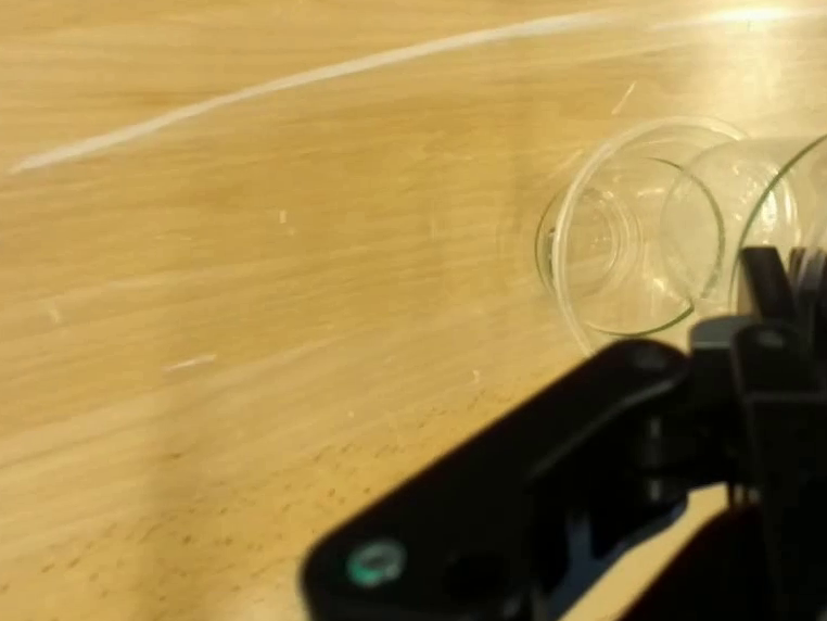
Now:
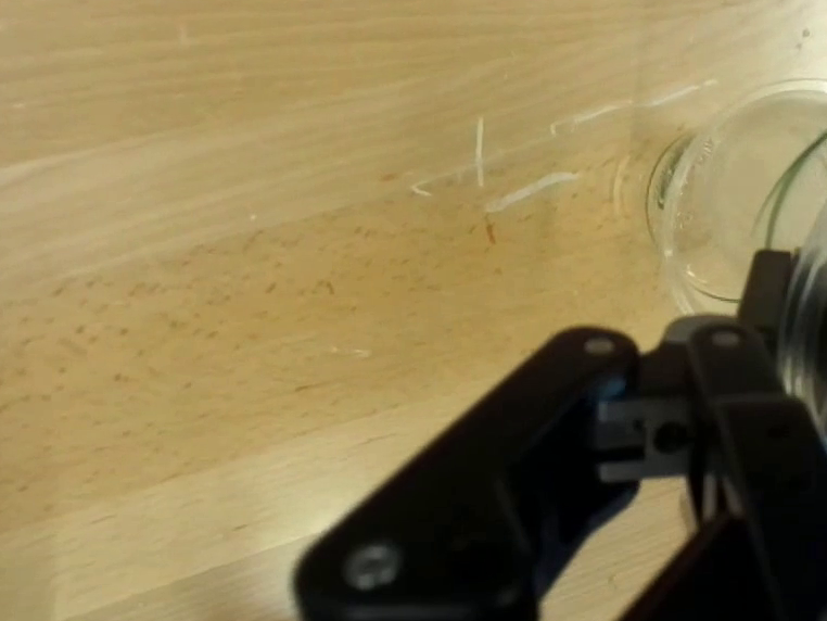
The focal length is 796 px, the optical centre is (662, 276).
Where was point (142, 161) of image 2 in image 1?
[394, 338]
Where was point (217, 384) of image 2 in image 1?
hidden
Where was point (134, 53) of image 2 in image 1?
[394, 247]
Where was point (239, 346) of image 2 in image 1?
hidden
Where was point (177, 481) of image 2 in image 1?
out of view
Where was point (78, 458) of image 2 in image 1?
hidden
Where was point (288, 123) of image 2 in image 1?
[509, 297]
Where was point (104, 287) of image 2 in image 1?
[354, 452]
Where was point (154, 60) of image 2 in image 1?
[409, 251]
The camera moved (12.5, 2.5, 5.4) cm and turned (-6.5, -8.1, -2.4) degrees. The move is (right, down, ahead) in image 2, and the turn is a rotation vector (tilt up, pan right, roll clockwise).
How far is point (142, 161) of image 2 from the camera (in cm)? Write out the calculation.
Same point in image 1: (394, 338)
Lens distortion: small
Without the rotation = (394, 338) rotated by (6.5, 8.1, 2.4) degrees = (514, 238)
Parallax in x = 514 - 142 = 372 px
Pixels from centre = 514 - 662 = -148 px
Depth = (focal length · move right - pixels from centre · move ahead) / parallax = (796 · 12.5 - (-148) · 5.4) / 372 = (9950 - (-799.2)) / 372 = 10749.2 / 372 = 28.9 cm
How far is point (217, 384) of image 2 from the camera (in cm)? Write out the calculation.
Same point in image 1: hidden, so can't triangulate
Depth by eye ≈ 31.2 cm
